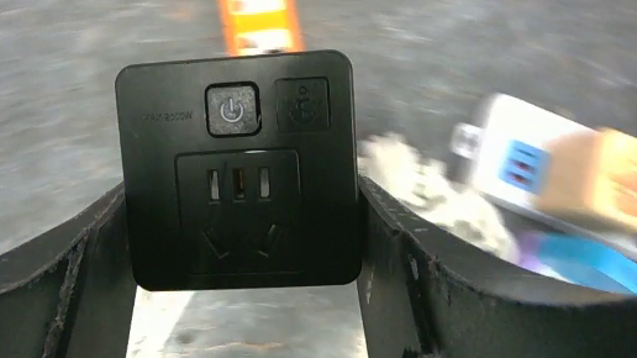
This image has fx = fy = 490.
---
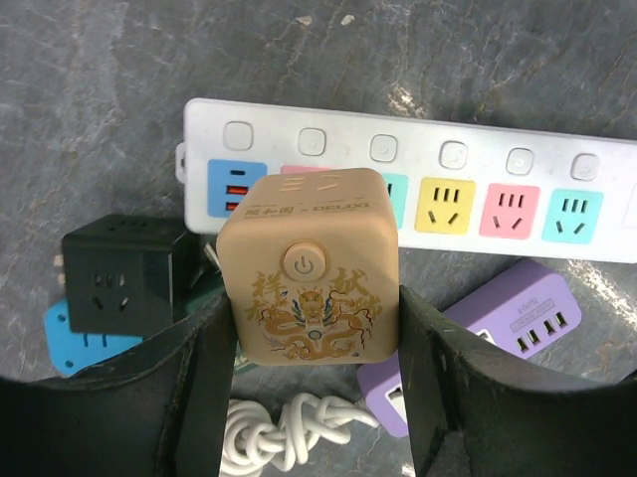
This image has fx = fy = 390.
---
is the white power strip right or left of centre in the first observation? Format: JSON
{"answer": "right"}

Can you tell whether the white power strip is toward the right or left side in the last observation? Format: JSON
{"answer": "right"}

